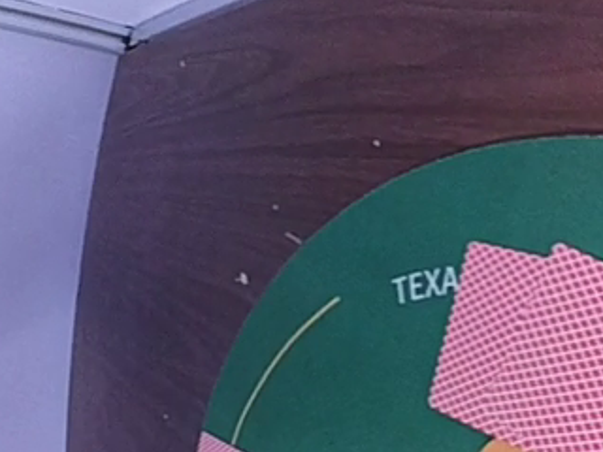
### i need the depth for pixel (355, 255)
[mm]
280

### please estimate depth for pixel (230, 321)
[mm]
369

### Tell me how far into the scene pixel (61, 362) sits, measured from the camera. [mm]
704

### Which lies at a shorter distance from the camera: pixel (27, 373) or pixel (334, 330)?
pixel (334, 330)

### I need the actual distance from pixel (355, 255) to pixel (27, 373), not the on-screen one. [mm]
552

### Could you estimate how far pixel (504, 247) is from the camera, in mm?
213

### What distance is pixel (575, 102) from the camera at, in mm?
199

